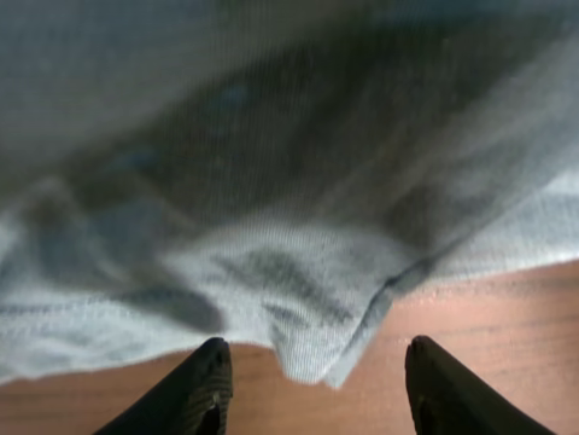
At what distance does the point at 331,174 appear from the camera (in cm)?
7.0

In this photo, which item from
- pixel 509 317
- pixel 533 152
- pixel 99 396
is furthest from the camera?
pixel 99 396

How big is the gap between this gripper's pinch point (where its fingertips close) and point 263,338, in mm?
15

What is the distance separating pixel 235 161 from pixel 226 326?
1.85 inches

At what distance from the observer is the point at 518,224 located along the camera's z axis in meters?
0.07

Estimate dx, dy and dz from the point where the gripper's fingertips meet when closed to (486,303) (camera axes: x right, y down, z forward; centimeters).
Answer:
(4.7, -1.1, 0.6)

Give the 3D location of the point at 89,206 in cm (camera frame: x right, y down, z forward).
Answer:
(-3.9, -0.2, 8.0)

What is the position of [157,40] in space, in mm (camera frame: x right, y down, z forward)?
(-19, -26, 59)

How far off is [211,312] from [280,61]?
60mm

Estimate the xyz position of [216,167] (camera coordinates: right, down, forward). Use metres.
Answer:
(-0.013, -0.009, 0.072)

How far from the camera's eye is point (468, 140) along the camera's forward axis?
6.3cm

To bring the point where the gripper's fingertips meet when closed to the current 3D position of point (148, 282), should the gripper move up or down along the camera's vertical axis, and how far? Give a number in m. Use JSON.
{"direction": "up", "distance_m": 0.020}

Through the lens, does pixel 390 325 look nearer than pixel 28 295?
No

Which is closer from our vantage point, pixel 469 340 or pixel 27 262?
pixel 27 262

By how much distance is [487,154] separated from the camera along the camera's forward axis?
0.211 ft

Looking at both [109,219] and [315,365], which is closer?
[109,219]

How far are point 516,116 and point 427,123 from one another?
0.046 feet

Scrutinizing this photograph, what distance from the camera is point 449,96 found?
2.36 inches

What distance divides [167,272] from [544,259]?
80 millimetres

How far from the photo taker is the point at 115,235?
82mm

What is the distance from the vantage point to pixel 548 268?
0.09 m

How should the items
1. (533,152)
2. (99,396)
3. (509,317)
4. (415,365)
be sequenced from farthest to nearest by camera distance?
(99,396) → (509,317) → (415,365) → (533,152)

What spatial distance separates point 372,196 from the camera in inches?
2.84

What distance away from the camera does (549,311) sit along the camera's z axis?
0.339ft

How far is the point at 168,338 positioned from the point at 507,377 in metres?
0.11

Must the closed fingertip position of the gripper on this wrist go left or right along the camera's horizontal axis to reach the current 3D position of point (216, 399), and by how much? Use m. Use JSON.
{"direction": "left", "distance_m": 0.022}

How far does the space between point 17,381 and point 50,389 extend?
0.034ft
